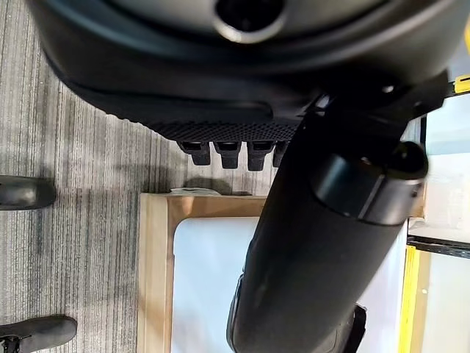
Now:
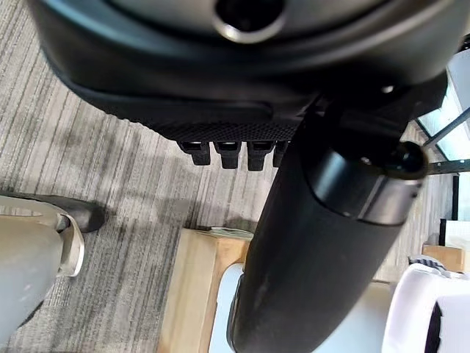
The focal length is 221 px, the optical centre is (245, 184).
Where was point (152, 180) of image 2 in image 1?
[98, 148]
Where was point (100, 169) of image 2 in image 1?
[39, 143]
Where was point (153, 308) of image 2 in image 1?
[127, 268]
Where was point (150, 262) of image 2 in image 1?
[115, 227]
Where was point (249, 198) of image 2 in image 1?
hidden
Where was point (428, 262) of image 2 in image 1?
hidden
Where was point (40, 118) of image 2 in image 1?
out of view
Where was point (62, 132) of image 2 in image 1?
out of view
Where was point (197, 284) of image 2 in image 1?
[158, 240]
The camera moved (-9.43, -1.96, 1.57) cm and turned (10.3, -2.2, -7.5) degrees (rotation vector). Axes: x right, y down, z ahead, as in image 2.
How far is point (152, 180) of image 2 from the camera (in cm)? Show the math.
Match in image 1: (98, 148)
Lens distortion: small
Without the rotation = (98, 148) rotated by (-10.3, 2.2, 7.5) degrees = (116, 171)
Parallax in x = 116 - 152 = -36 px
Pixels from centre = 116 - 245 = -129 px
Depth = (focal length * move right - pixels from centre * move ahead) / parallax = (221 * (-9.43) - (-129) * 1.57) / (-36) = (-2084.03 - (-202.53)) / (-36) = -1881.5 / (-36) = 52.3 cm
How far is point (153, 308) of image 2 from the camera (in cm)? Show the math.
Match in image 1: (127, 268)
Lens distortion: small
Without the rotation = (127, 268) rotated by (-10.3, 2.2, 7.5) degrees = (115, 297)
Parallax in x = 115 - 153 = -38 px
Pixels from centre = 115 - 245 = -130 px
Depth = (focal length * move right - pixels from centre * move ahead) / parallax = (221 * (-9.43) - (-130) * 1.57) / (-38) = (-2084.03 - (-204.1)) / (-38) = -1879.93 / (-38) = 49.5 cm
